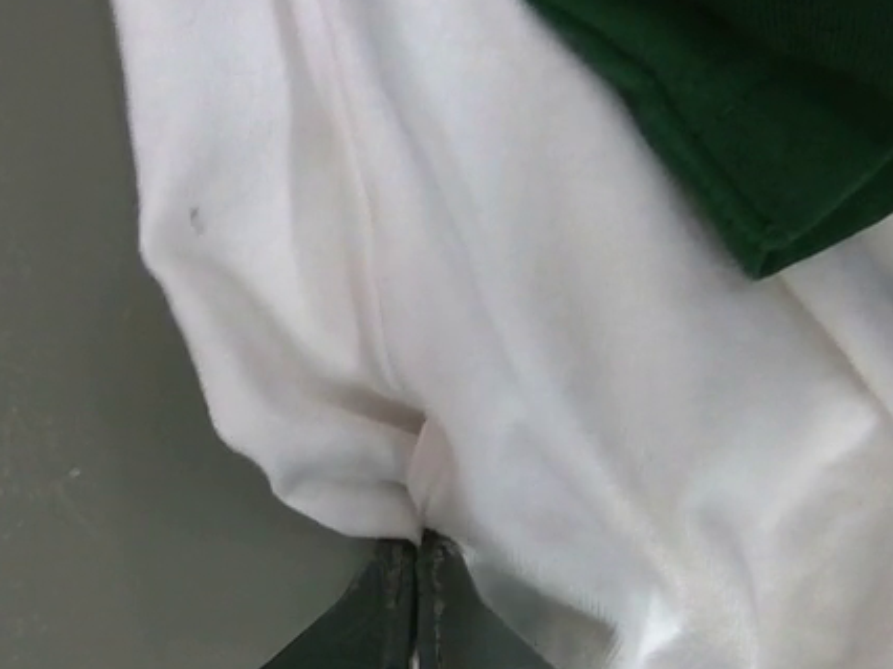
Straight-line range from the fingertips to the green t-shirt near (778, 68): 4 in.
